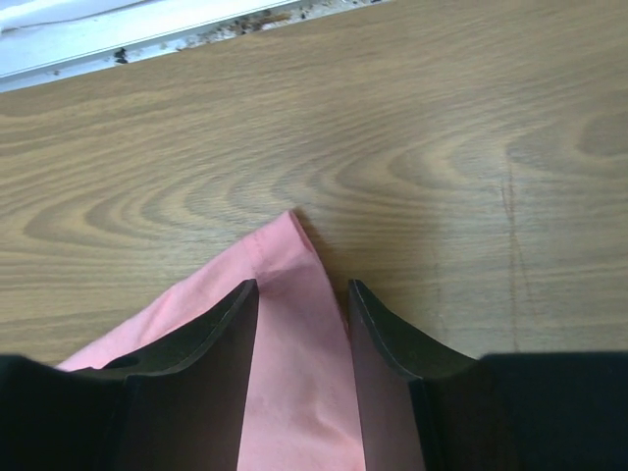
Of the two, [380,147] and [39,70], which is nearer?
[380,147]

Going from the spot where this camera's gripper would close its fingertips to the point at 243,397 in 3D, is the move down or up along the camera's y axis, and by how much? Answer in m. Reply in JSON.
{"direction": "down", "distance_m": 0.028}

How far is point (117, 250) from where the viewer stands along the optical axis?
0.573 feet

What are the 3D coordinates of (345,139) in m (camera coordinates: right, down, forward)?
(0.011, -0.038, 0.149)

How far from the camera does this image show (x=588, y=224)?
13.5cm

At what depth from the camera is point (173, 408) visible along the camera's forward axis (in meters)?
0.06

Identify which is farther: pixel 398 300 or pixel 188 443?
pixel 398 300

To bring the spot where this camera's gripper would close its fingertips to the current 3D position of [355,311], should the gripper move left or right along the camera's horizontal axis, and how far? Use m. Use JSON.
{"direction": "right", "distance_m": 0.018}

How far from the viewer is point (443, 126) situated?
14.1 centimetres

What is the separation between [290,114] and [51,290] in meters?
0.14

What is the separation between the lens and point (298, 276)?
0.16 meters

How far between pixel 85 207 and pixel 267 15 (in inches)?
4.67

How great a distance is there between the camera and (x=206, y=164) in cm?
16.1

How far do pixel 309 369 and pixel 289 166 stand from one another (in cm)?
8.4

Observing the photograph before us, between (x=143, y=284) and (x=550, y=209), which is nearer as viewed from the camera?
(x=550, y=209)

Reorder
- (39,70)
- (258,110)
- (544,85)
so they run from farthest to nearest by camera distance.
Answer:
(39,70)
(258,110)
(544,85)

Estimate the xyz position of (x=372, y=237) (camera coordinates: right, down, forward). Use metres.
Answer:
(0.022, 0.000, 0.151)

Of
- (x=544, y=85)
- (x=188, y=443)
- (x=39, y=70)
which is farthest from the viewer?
(x=39, y=70)

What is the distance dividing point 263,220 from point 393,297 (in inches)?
2.41

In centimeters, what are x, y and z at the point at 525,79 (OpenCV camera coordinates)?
(7.3, -5.5, 13.4)

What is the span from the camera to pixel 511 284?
14.3 cm

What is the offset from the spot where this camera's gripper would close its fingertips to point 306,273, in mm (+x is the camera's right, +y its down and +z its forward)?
(2, -5, 6)

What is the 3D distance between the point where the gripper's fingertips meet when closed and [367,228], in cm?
3.5

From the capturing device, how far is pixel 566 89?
0.13 meters

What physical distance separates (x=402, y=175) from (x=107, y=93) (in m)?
0.13

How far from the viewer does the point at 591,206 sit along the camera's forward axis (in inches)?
5.28

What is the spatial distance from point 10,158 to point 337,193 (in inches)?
6.20
